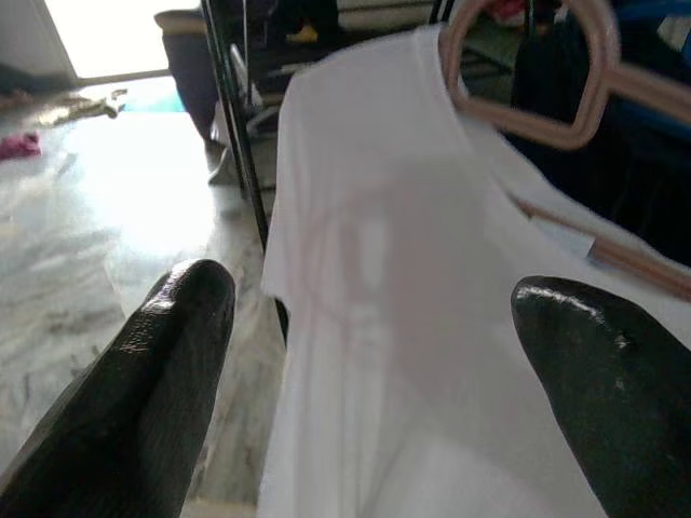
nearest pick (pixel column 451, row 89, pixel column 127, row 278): pixel column 451, row 89
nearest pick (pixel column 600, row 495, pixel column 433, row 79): pixel column 600, row 495
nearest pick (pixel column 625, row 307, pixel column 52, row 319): pixel column 625, row 307
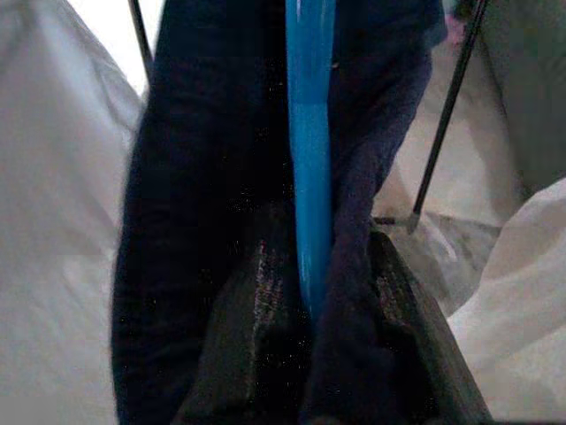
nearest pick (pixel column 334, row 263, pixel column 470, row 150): pixel column 334, row 263
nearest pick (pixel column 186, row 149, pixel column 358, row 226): pixel column 358, row 226
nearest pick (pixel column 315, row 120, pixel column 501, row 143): pixel column 315, row 120
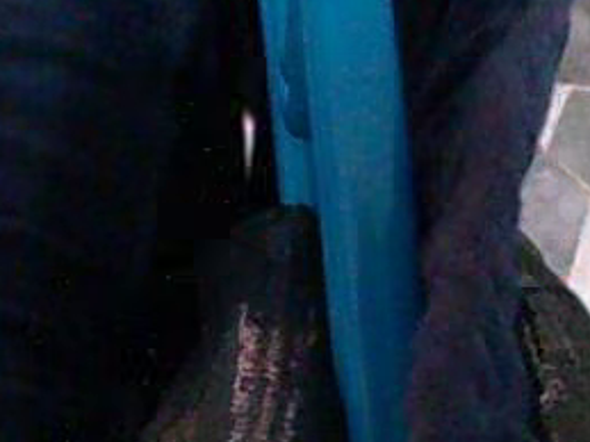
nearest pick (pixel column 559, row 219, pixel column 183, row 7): pixel column 183, row 7
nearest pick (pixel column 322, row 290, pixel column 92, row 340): pixel column 322, row 290
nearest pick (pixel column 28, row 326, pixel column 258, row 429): pixel column 258, row 429
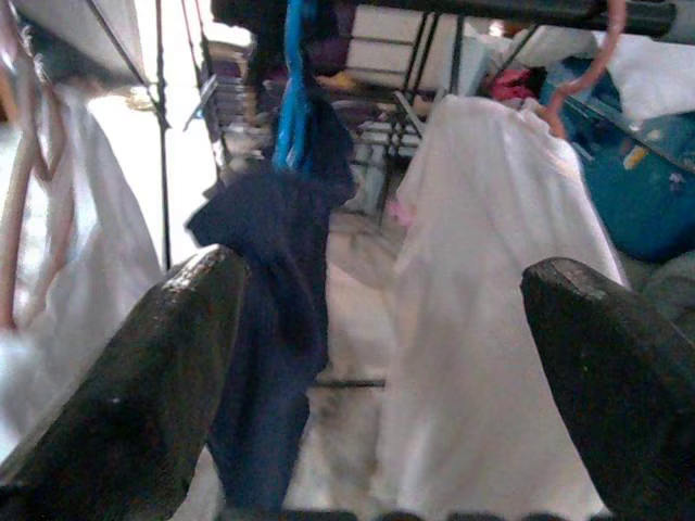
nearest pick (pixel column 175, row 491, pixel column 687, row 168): pixel column 175, row 491
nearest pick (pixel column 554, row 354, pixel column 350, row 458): pixel column 554, row 354
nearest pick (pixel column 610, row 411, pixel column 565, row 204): pixel column 610, row 411
